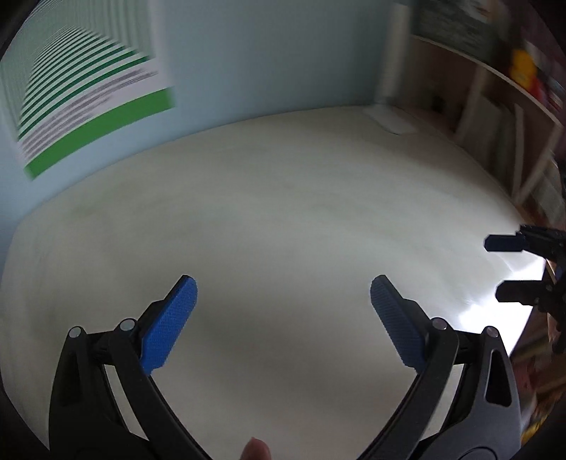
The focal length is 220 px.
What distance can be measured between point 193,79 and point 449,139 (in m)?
0.735

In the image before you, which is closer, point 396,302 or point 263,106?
point 396,302

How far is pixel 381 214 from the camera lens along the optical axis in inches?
12.45

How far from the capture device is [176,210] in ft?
1.029

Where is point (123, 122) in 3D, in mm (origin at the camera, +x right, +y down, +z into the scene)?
(-394, -248, 384)

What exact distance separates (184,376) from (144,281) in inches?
5.43

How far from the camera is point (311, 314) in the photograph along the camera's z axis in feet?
0.737

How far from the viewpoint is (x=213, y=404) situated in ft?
0.504

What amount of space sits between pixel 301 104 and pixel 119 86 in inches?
19.12

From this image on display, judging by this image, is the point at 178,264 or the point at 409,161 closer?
the point at 178,264

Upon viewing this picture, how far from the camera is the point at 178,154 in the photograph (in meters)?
0.415

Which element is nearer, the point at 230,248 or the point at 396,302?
the point at 396,302

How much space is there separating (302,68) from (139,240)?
0.549m

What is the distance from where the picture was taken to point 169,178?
365mm

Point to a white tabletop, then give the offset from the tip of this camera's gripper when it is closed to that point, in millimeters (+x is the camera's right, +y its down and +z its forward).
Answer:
(283,195), offset (-1, -79, 207)

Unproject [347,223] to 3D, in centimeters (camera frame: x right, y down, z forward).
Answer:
(9.1, 0.1, 30.8)

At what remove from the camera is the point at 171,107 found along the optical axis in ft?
1.398

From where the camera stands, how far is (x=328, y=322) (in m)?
0.219
